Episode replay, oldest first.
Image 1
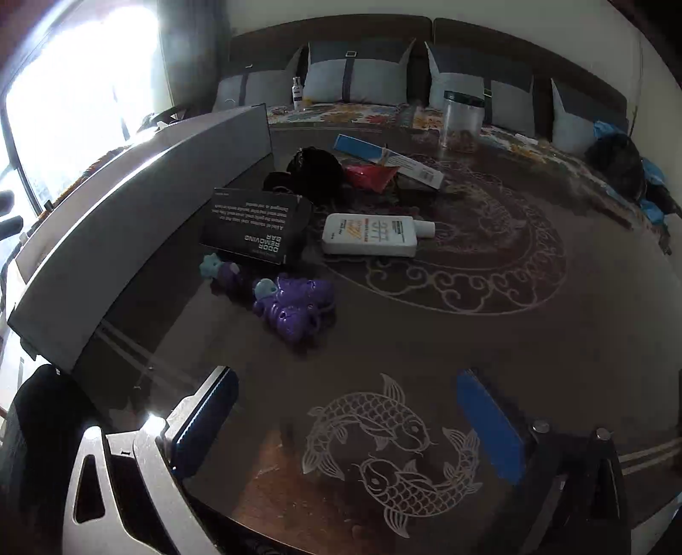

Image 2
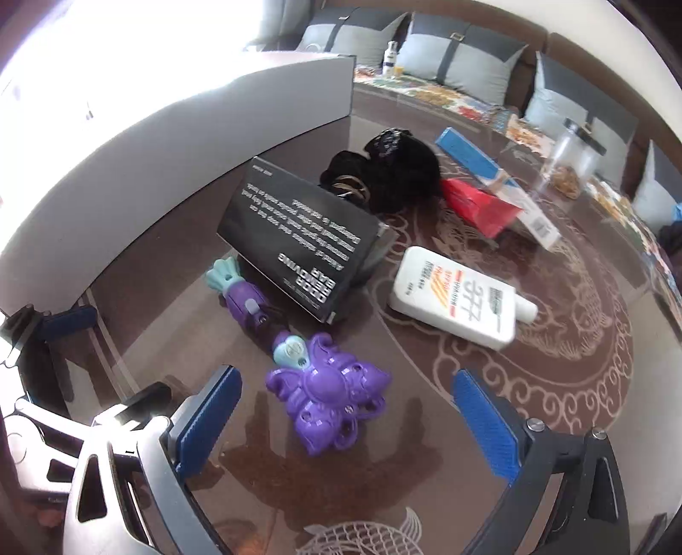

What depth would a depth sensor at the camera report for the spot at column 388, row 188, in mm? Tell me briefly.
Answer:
190 millimetres.
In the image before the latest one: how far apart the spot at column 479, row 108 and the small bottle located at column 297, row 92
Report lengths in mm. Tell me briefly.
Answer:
Straight line: 917 millimetres.
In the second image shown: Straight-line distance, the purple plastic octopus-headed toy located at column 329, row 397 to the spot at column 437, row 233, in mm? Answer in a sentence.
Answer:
I'd say 158 millimetres.
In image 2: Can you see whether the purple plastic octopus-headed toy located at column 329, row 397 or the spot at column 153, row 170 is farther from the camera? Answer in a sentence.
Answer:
The spot at column 153, row 170 is farther.
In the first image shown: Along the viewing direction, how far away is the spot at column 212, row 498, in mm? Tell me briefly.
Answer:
111 millimetres.
